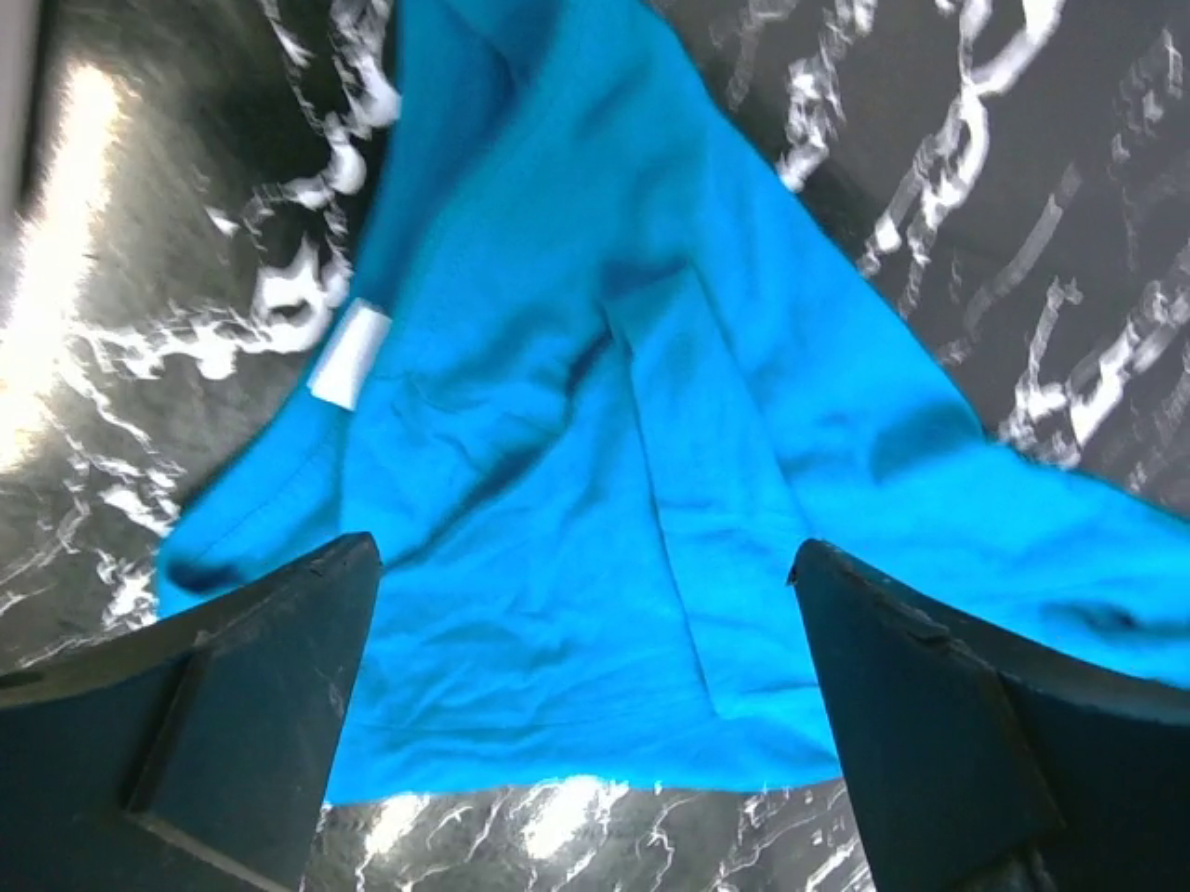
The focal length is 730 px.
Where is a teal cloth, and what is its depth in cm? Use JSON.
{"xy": [638, 385], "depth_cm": 18.6}
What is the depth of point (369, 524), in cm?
19.2
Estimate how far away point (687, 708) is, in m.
0.265
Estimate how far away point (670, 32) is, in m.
0.159
